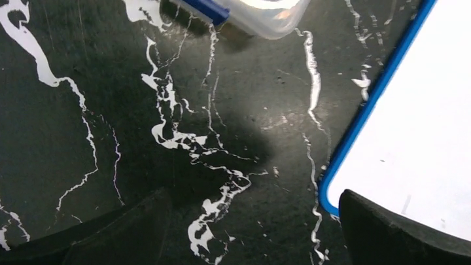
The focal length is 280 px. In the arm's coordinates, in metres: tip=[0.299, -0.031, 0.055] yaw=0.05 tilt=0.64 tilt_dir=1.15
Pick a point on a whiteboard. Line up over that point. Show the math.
Whiteboard: pixel (437, 157)
Spot straight below the gripper: (235, 169)
Offset right in the image ~ 0.173 m
Offset up in the image ~ -0.008 m (as if seen from straight overhead; perspective puts the point's pixel above the landing spot)
Image right, in the arm's axes = (cos(yaw), sin(yaw)) = (cos(0.05), sin(0.05)) = (0.999, 0.050)
Image up, in the arm's axes = (-sin(yaw), cos(yaw)) = (-0.050, 0.999)
Move = offset right * image right + offset up * image up = 0.173 * (0.999, 0.050) + (-0.008) * (-0.050, 0.999) = (0.173, 0.001) m
Goal = tip + move = (0.299, -0.031) + (0.173, 0.001) = (0.472, -0.030) m
Length of the move = sqrt(0.173**2 + 0.001**2) = 0.173 m
Lined up before moving (within 0.02 m)? 0.173 >= 0.02, so no
